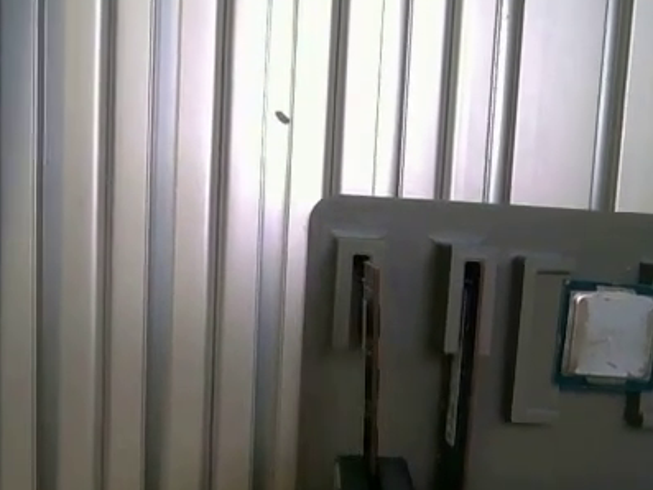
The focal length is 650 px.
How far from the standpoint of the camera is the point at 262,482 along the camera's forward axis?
235 millimetres

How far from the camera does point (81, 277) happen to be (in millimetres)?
230

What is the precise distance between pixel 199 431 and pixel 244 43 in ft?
0.46

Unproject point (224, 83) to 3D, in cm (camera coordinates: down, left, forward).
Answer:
(-5.6, 3.5, 23.1)

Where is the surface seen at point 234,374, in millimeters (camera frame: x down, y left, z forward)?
(47, 33, 233)

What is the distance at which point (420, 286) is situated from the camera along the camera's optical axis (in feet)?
0.74

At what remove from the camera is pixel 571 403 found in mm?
230

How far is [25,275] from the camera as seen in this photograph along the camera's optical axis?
229 mm

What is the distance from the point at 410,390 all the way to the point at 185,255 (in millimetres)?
93

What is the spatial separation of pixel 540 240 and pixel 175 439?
0.488ft

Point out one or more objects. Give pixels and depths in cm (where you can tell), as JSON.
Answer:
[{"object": "processor chip", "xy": [612, 336], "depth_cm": 21.9}, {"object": "ram", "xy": [367, 365]}, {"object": "slatted table", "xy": [206, 145], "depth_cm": 23.1}]

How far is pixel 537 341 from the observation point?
22.1 cm

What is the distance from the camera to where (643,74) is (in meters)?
0.24

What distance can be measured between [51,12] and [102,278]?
9.3 centimetres

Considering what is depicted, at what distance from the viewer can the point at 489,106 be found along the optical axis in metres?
0.23
